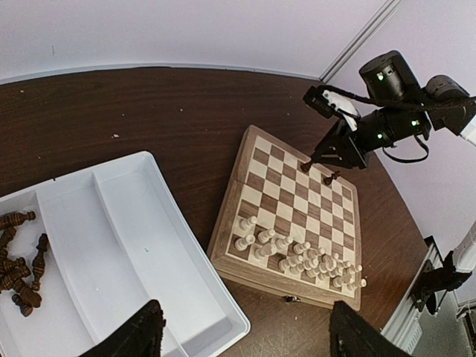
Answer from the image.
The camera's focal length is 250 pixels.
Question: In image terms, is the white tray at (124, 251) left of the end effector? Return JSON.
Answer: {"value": true}

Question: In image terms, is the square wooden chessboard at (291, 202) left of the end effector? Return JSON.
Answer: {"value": false}

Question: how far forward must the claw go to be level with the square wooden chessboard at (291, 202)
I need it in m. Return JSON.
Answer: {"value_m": 0.310}

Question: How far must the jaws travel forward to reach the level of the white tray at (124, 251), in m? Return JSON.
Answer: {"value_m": 0.151}

